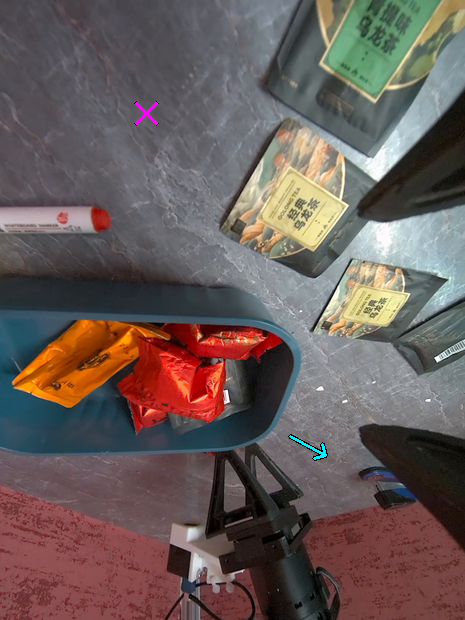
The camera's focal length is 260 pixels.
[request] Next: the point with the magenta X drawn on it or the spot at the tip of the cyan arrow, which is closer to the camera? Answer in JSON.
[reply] {"result": "point with the magenta X drawn on it"}
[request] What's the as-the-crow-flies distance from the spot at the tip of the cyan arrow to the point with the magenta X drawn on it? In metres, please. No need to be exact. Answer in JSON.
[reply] {"result_m": 0.48}
